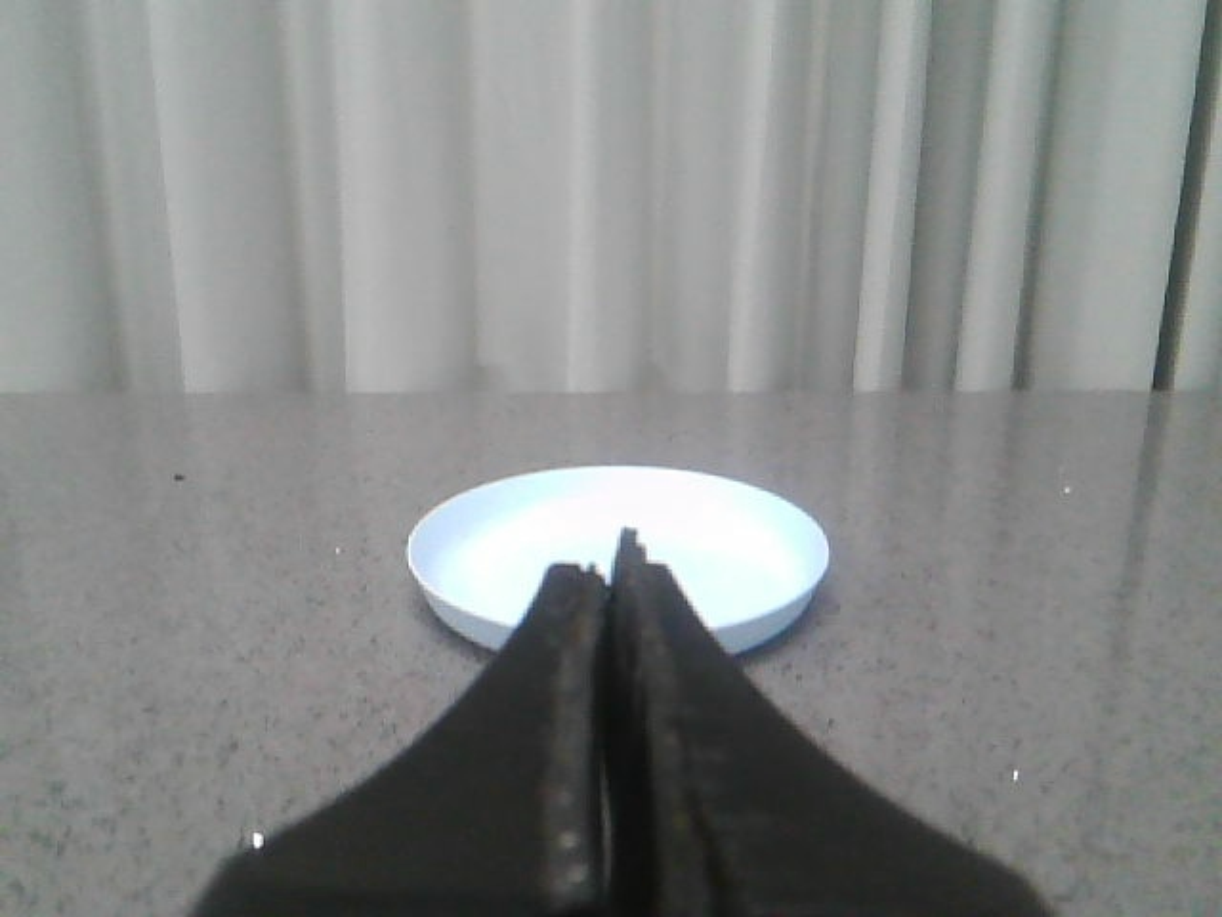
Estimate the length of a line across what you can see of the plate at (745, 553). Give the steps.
Actual span ≈ 17.7 cm
Edges: (407, 556), (827, 559)
Span in the image = √((827 - 407)² + (559 - 556)²) = 420 px
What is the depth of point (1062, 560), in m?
0.437
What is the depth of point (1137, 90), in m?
0.716
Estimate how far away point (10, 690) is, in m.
0.332
